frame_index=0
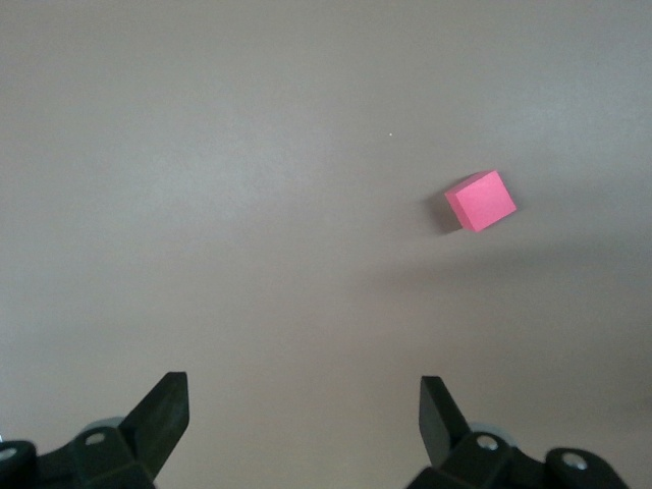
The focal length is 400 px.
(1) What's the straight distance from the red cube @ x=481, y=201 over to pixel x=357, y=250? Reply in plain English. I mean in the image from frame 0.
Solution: Around 0.185 m.
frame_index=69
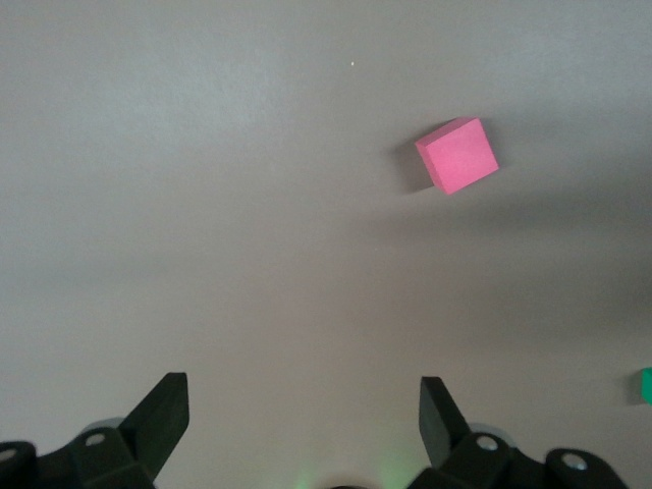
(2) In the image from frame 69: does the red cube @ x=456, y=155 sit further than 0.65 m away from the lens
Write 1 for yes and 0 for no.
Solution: 0
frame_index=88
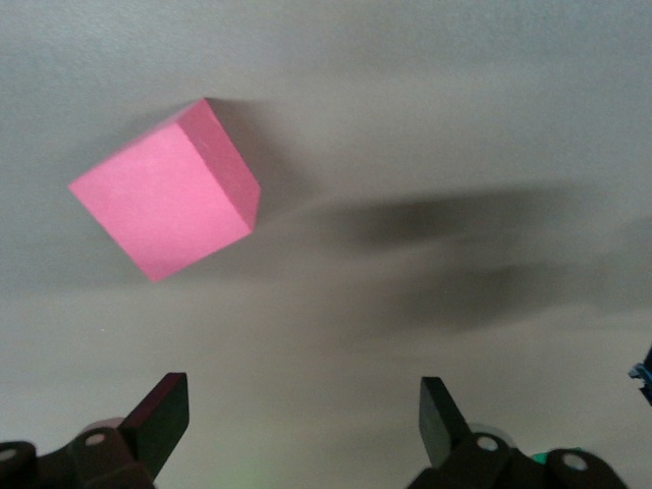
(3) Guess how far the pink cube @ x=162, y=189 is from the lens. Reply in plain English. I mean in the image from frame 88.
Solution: Approximately 0.173 m.
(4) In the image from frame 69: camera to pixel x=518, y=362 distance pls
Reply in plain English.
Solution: It's about 0.556 m away.
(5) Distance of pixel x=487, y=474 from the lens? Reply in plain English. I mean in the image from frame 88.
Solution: Maybe 0.092 m.
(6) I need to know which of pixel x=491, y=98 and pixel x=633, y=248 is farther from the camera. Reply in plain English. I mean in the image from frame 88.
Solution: Pixel x=633, y=248 is further.
